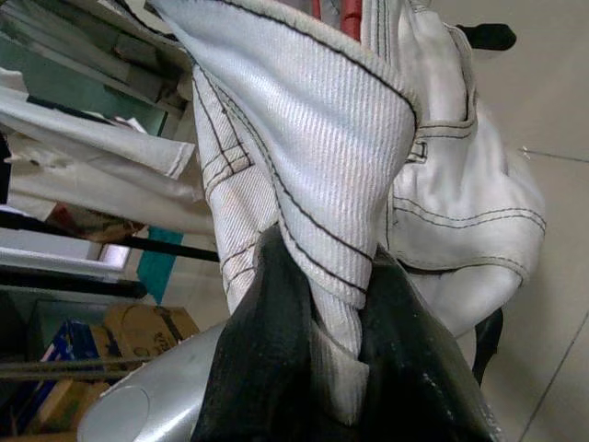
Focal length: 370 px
### distance from camera to the surface at <226, 169>?
It's about 11.7 cm away.

### Estimate the distance from the camera to the surface at <244, 250>.
The camera is 11.0 cm from the surface at <244, 250>.

### Let me know the depth of the surface at <239, 254>.
Depth: 11.0 cm.

### What's the 3D distance the surface at <228, 161> to the surface at <226, 169>?
Somewhere around 0.3 cm.

### Can you tell how far the surface at <322, 401> is from the camera?
I'd estimate 6.2 cm.

### How much distance separates the camera from the surface at <228, 161>?
Around 11.7 cm.

